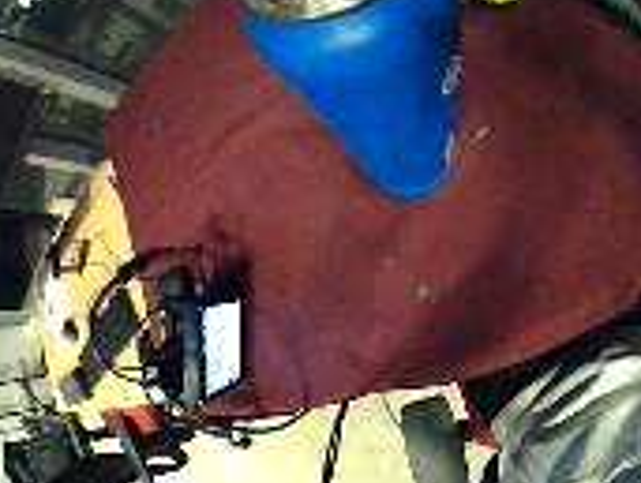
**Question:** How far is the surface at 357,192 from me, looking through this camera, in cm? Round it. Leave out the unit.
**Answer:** 37

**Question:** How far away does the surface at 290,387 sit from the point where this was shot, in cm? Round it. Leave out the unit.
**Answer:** 38

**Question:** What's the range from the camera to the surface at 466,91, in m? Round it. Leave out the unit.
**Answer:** 0.32

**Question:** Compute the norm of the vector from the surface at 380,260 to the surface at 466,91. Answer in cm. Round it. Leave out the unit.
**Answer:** 23

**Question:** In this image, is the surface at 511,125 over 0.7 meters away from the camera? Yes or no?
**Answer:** no

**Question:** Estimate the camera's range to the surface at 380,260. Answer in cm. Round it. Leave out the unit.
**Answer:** 35

